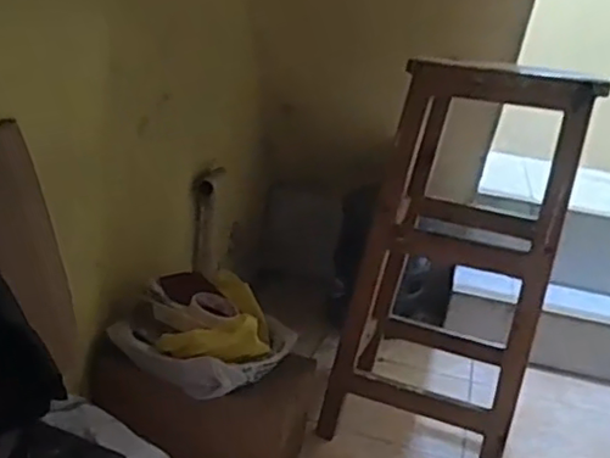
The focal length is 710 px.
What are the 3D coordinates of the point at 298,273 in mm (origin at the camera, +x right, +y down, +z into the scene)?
(-26, 139, 2189)

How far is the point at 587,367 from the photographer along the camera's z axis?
6.552ft

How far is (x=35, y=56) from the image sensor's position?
987 millimetres

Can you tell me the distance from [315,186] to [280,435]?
42.20 inches

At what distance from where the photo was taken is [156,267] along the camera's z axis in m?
1.582

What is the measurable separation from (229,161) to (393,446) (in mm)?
940

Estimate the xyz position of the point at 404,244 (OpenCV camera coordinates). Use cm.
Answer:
(18.9, 3.5, 144.3)

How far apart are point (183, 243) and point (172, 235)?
41 mm

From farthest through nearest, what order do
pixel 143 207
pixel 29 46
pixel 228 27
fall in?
pixel 228 27 → pixel 143 207 → pixel 29 46

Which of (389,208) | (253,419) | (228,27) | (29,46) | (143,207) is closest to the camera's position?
(29,46)

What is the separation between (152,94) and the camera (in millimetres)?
1277

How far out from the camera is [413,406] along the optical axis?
141.6cm

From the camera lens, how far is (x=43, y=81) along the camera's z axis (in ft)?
3.287

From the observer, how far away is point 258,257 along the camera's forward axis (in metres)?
2.186

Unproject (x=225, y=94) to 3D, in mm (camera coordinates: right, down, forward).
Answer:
(-215, -345, 1906)

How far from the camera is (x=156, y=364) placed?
1.170 metres

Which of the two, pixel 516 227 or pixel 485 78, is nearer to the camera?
pixel 485 78

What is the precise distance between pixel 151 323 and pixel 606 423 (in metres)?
1.158

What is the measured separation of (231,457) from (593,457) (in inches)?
33.97

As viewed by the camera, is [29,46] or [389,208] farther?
[389,208]

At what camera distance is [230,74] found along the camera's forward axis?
6.141 feet

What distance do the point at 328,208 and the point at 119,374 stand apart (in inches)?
43.94

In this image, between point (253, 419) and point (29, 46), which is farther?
point (253, 419)
